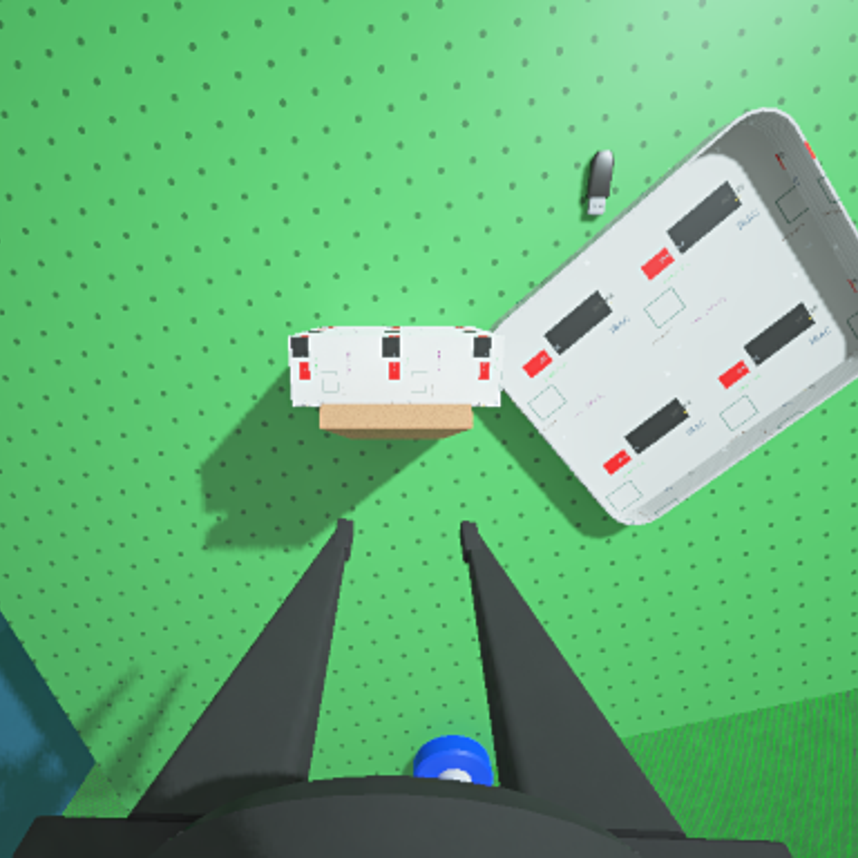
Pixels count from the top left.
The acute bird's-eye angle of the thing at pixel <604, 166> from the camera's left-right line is 87°.
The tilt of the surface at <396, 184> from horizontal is 0°.
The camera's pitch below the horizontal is 74°.
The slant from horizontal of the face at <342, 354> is 0°.
